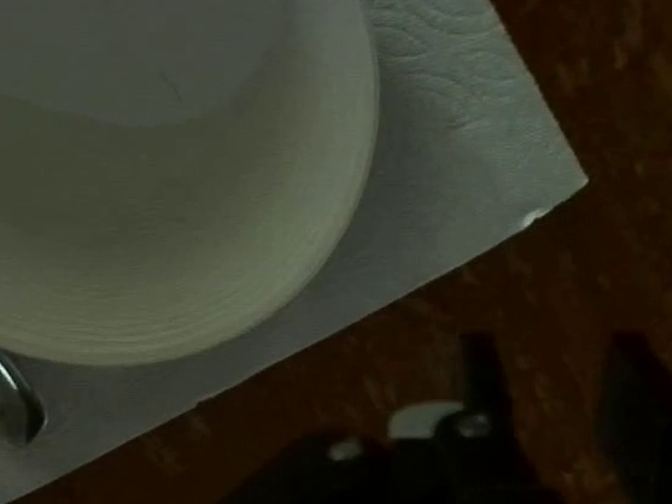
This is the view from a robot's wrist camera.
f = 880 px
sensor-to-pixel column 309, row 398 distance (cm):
39
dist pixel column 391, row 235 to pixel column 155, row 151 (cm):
10
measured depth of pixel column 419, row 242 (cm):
35
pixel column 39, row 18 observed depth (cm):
33
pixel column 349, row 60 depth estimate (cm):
31
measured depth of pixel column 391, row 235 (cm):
35
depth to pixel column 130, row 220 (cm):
35
